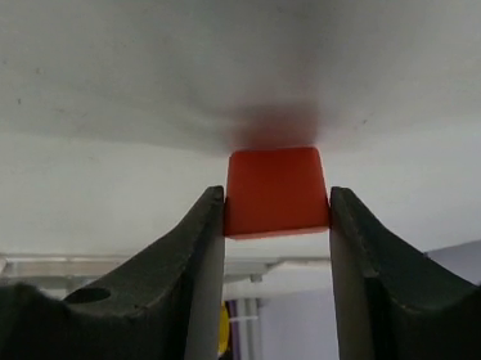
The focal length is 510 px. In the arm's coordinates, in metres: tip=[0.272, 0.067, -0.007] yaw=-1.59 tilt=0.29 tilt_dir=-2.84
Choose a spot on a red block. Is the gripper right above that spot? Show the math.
Red block: at (274, 190)
Where the gripper would land: (279, 154)
Error right in the picture ≈ -0.003 m
Error up in the picture ≈ 0.014 m (as if seen from straight overhead; perspective puts the point's pixel below the landing spot)
Picture right, in the arm's axes = (cos(yaw), sin(yaw)) = (cos(-1.59), sin(-1.59)) = (-0.019, -1.000)
Picture up, in the arm's axes = (-sin(yaw), cos(yaw)) = (1.000, -0.019)
Move = error right × picture right + error up × picture up = -0.003 × (-0.019, -1.000) + 0.014 × (1.000, -0.019) = (0.014, 0.003) m
Goal = tip + move = (0.272, 0.067) + (0.014, 0.003) = (0.286, 0.070) m
Distance to move = √(0.014² + 0.003²) = 0.014 m
Lined up (within 0.02 m)? 0.014 < 0.02, so yes
